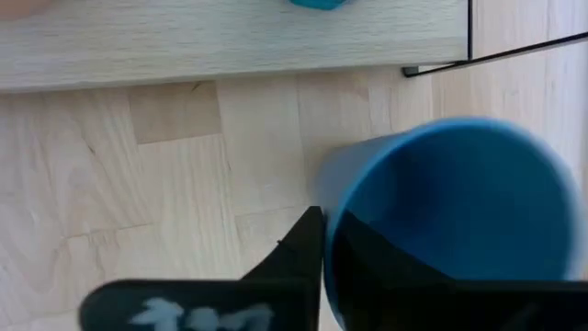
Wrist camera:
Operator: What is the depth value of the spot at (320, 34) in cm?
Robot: 13.5
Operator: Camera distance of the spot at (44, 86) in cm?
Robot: 11.6
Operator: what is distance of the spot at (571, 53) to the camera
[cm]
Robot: 22.0
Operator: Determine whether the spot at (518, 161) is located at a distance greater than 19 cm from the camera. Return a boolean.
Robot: False
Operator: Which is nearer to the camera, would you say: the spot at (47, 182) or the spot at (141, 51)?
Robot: spot at (141, 51)
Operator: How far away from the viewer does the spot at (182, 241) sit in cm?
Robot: 17.9
